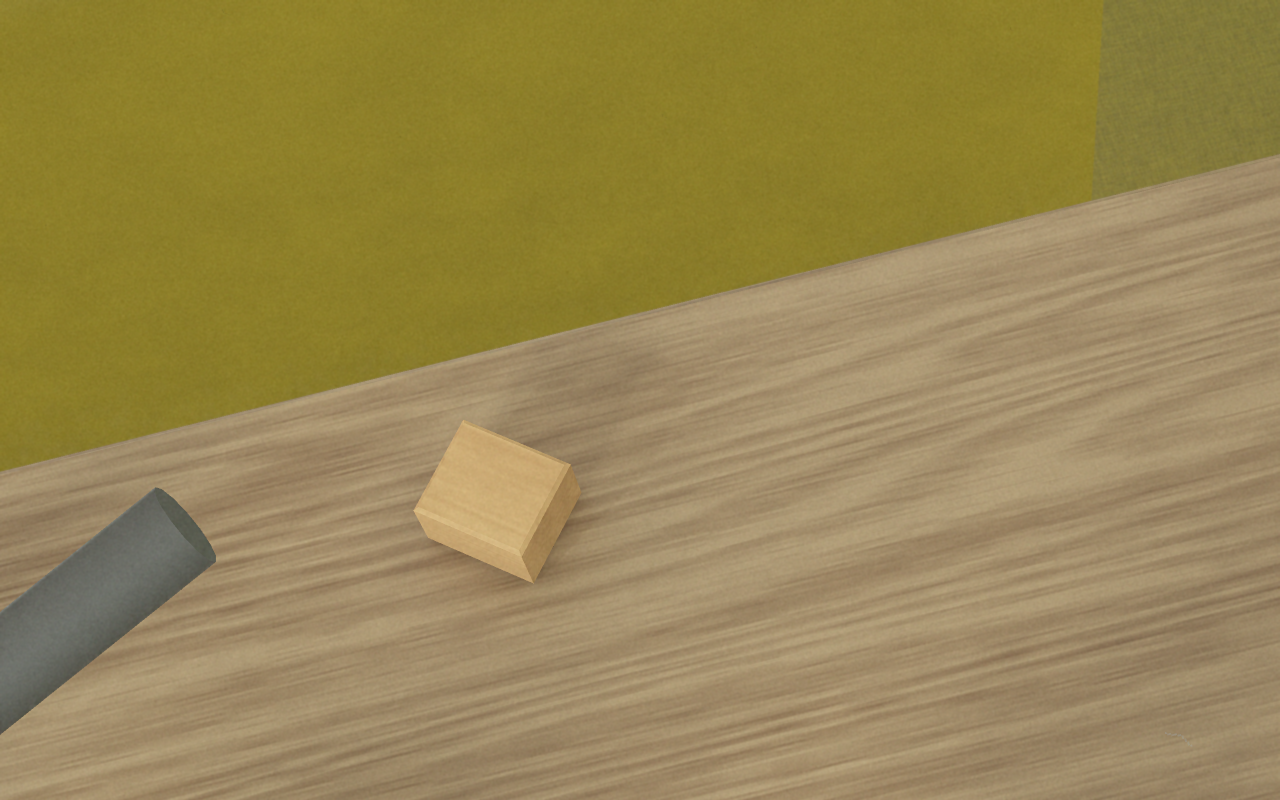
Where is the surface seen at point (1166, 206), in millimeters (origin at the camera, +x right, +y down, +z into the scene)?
(135, -50, 695)

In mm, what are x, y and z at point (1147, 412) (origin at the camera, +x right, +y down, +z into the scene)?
(126, 3, 673)

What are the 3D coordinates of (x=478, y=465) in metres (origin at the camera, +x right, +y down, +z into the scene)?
(-0.040, 0.016, 0.666)

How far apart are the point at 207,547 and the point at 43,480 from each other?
9.7 cm

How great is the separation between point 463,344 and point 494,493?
2.492 feet

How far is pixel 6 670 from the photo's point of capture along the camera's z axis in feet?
2.006

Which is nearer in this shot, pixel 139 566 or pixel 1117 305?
pixel 139 566

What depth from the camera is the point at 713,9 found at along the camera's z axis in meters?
1.184

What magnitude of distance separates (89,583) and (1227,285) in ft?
0.953

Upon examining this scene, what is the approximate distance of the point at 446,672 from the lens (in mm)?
667

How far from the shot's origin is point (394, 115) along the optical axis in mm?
1206

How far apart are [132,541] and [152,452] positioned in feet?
0.308

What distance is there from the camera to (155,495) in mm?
615

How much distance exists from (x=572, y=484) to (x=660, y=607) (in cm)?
3.7

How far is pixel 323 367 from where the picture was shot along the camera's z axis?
55.44 inches

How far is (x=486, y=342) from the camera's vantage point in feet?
4.665

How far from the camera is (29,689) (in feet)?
2.016

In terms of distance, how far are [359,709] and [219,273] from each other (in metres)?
0.660

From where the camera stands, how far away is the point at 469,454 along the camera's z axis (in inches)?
26.29

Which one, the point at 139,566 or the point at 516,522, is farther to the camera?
the point at 516,522

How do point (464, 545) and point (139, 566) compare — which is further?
point (464, 545)
